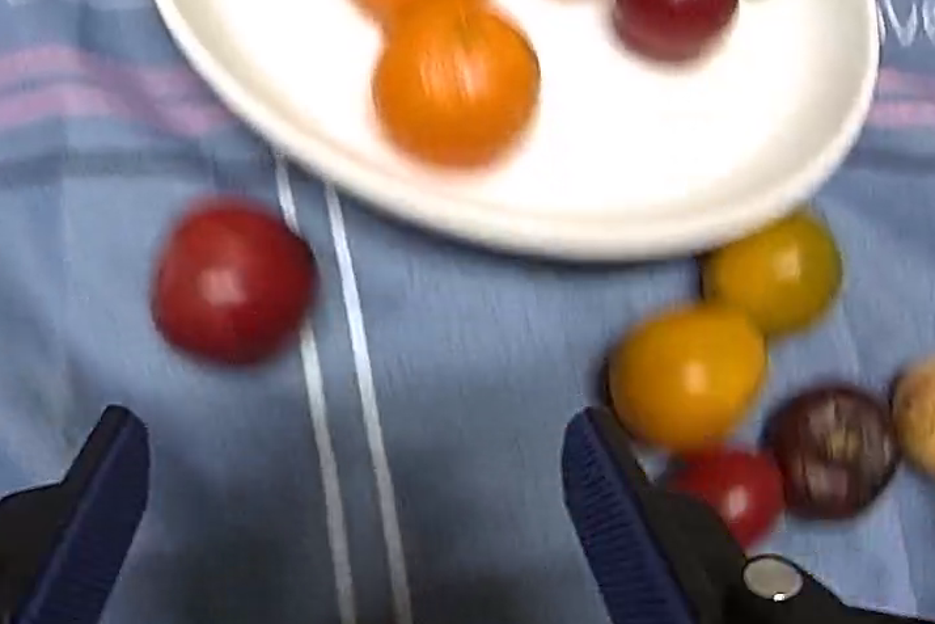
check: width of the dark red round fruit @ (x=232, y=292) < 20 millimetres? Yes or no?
No

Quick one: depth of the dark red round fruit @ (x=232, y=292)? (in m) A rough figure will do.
About 0.18 metres.

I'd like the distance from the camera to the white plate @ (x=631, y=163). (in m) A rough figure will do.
0.23 metres.

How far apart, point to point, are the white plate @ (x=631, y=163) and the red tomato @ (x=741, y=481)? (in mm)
That's roughly 100 millimetres.

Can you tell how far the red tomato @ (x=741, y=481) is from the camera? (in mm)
It's roughly 170 millimetres from the lens.

